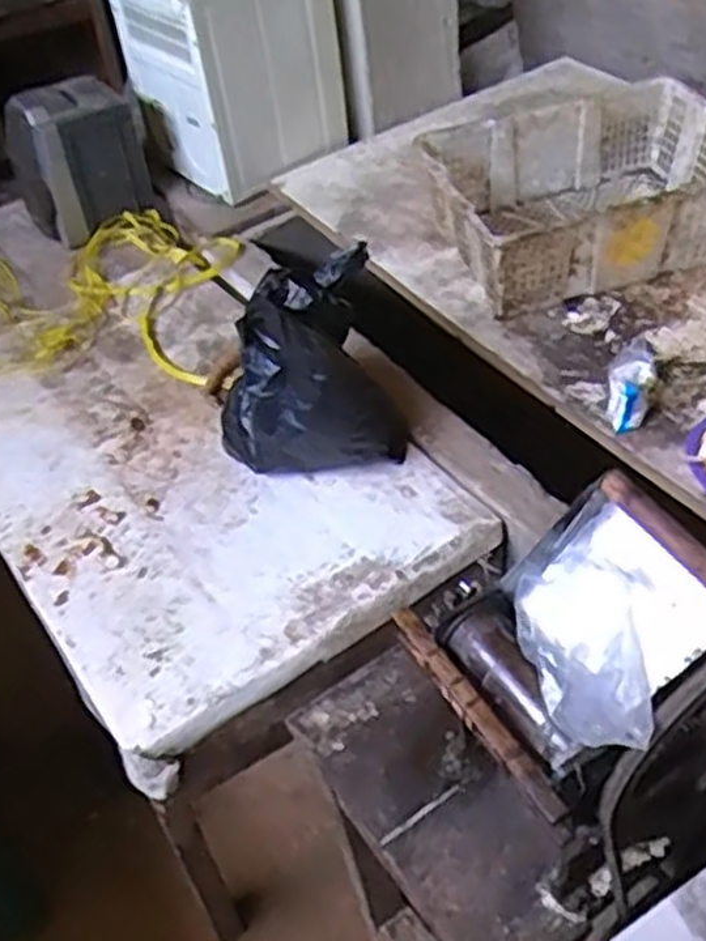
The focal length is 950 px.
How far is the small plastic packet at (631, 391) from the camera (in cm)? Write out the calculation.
Edges: (634, 339), (630, 431)
True size ≈ 12.8 cm
Size in the image = √((634 − 630)² + (431 − 339)²) = 92 px
Distance = focal length × true size ÷ size in the image = 950 × 12.8 ÷ 92 = 132.2 cm
